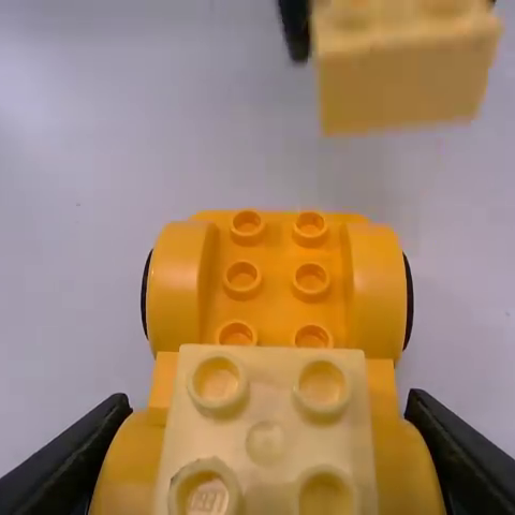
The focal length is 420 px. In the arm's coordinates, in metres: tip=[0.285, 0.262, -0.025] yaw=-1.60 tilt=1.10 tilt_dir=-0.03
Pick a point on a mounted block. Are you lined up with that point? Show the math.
Mounted block: at (265, 429)
Going straight down, the gripper lands at: (269, 416)
Gap right in the image ≈ 0.000 m
Gap up in the image ≈ -0.011 m
Image right, in the arm's axes = (cos(yaw), sin(yaw)) = (cos(-1.60), sin(-1.60)) = (-0.029, -1.000)
Image up, in the arm's axes = (-sin(yaw), cos(yaw)) = (1.000, -0.029)
Move = gap right × image right + gap up × image up = 0.000 × (-0.029, -1.000) + (-0.011) × (1.000, -0.029) = (-0.011, 0.000) m
New position = tip + move = (0.285, 0.262) + (-0.011, 0.000) = (0.274, 0.262) m
Distance to move = √((-0.011)² + 0.000²) = 0.011 m
Lined up (within 0.02 m)? 0.011 < 0.02, so yes
